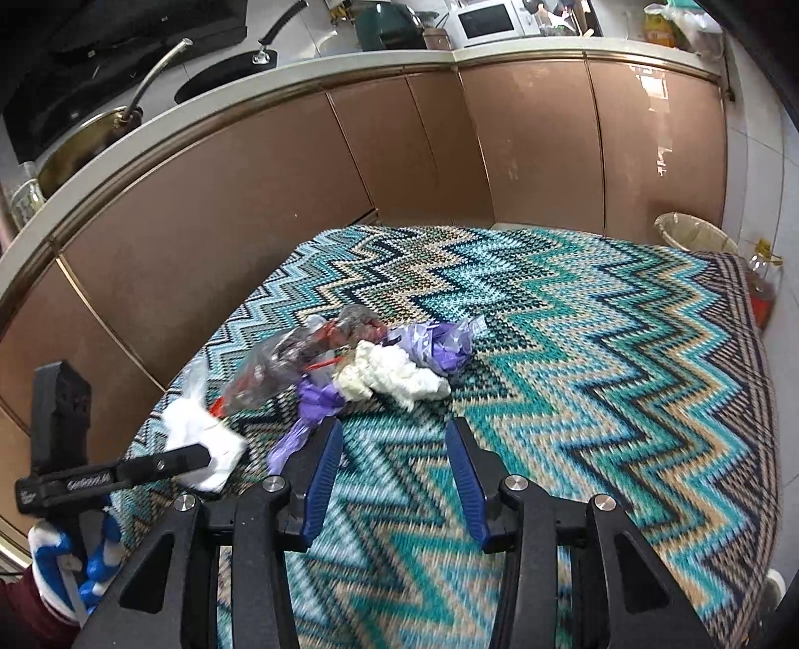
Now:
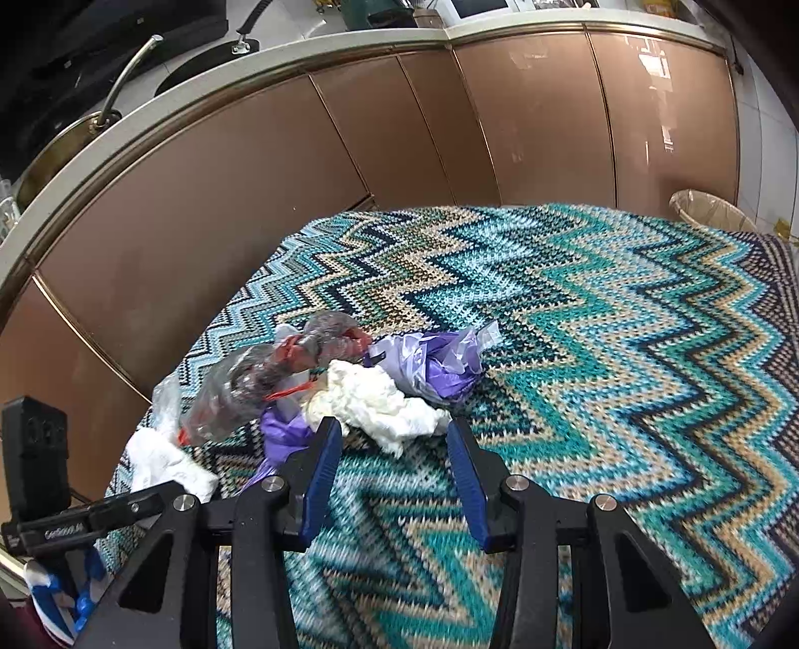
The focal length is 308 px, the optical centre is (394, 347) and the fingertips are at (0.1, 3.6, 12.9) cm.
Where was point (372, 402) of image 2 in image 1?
[393, 368]
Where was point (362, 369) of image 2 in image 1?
[383, 347]
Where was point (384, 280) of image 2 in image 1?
[394, 285]
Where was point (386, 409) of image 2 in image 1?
[403, 374]
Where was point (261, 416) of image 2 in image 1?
[299, 384]
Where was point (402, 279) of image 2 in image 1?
[408, 285]
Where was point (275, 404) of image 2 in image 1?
[309, 375]
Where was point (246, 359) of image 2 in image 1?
[289, 338]
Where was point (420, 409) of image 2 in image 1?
[428, 374]
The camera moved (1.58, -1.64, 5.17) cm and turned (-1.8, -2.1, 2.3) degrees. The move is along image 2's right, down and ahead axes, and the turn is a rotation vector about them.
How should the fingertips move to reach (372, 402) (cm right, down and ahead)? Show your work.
In image 1: (393, 368)
Lens distortion: small
Corrected for the turn = (393, 368) rotated by (1.8, 2.1, -2.3) degrees = (405, 358)
Parallax in y = 358 − 402 = -44 px
Pixels from centre = 358 − 347 = 11 px
Depth = (focal length × move down − pixels from centre × move ahead) / parallax = (308 × (-1.64) − 11 × 5.17) / (-44) = (-505.12 − 56.87) / (-44) = -561.99 / (-44) = 12.8 cm
Right of the camera = (x − centre x) × depth / focal length = (372 − 394) × 12.8 / 308 = -0.9 cm
Down from the camera = (y − centre y) × depth / focal length = (402 − 347) × 12.8 / 308 = 2.3 cm
Offset = (right, down, depth) − fingertips = (-0.9, 2.3, 12.8) − (0.1, 3.6, 12.9) = (-1.0, -1.3, -0.1) cm
Is that point where the fingertips would close? maybe
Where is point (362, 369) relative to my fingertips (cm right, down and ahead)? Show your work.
In image 1: (383, 347)
Lens distortion: small
Corrected for the turn = (383, 347) rotated by (1.8, 2.1, -2.3) degrees = (394, 338)
Parallax in x = 394 − 362 = 32 px
Pixels from centre = 394 − 394 = 0 px
Depth = (focal length × move right − pixels from centre × move ahead) / parallax = (308 × 1.58 − 0 × 5.17) / 32 = (486.64 − 0) / 32 = 486.64 / 32 = 15.2 cm
Right of the camera = (x − centre x) × depth / focal length = (362 − 394) × 15.2 / 308 = -1.6 cm
Down from the camera = (y − centre y) × depth / focal length = (369 − 347) × 15.2 / 308 = 1.1 cm
Offset = (right, down, depth) − fingertips = (-1.6, 1.1, 15.2) − (0.1, 3.6, 12.9) = (-1.7, -2.5, 2.3) cm
Is that point where the fingertips would close? no
